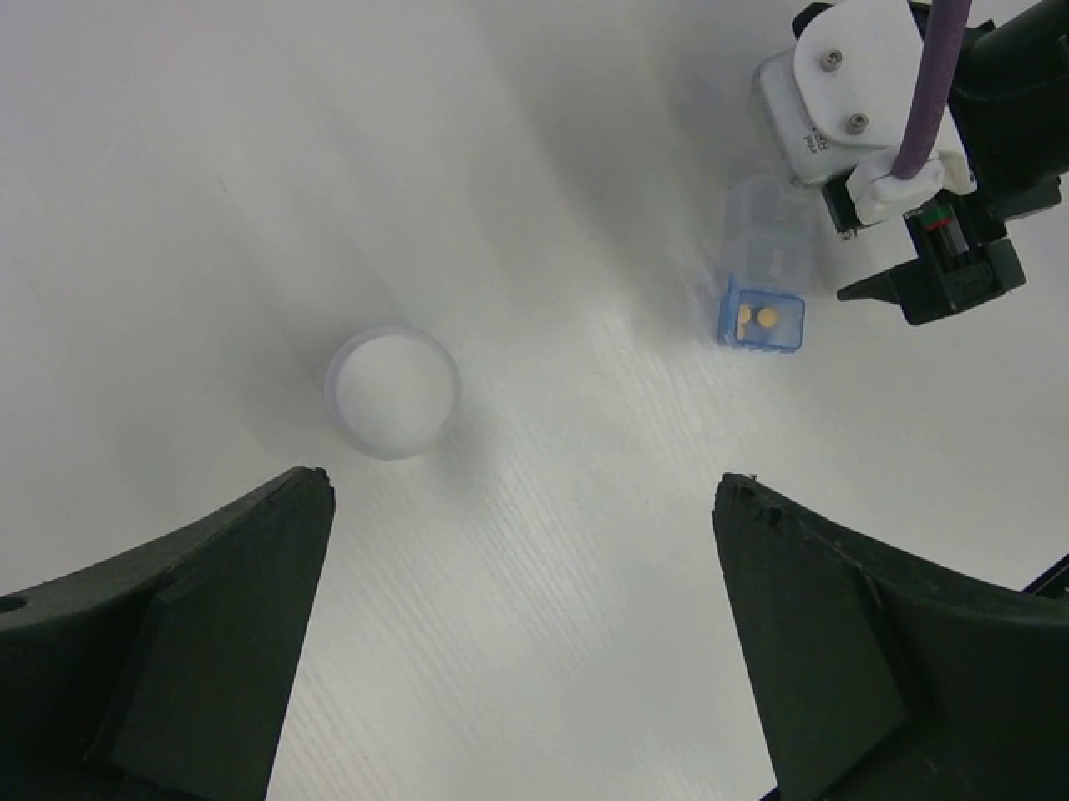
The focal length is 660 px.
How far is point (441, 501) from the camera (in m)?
0.310
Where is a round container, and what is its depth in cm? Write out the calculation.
Position in the image: (391, 376)
Opposite edges: (345, 343), (440, 438)
Size in the image = sqrt((440 - 345)**2 + (438 - 343)**2) = 134 px
Physical size ~ 4.5 cm
Distance = focal length * physical size / size in the image = 660 * 4.5 / 134 = 22.2 cm
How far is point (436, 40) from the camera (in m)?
0.306
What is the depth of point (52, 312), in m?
0.271
